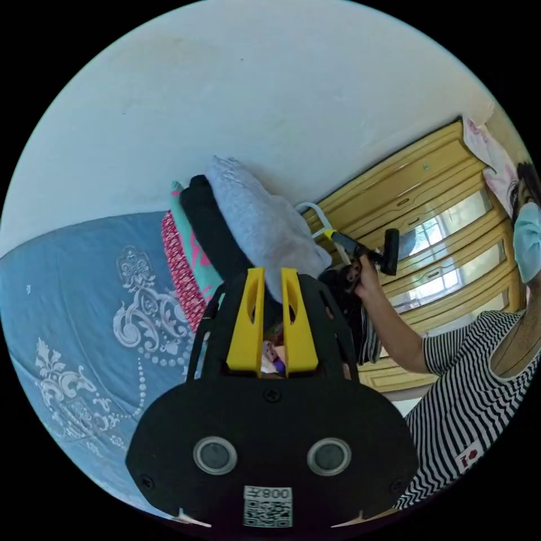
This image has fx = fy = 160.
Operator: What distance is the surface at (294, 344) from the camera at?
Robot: 71 millimetres
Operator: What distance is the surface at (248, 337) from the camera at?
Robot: 73 millimetres
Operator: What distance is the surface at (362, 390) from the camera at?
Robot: 46 millimetres
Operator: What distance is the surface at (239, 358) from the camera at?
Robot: 64 millimetres
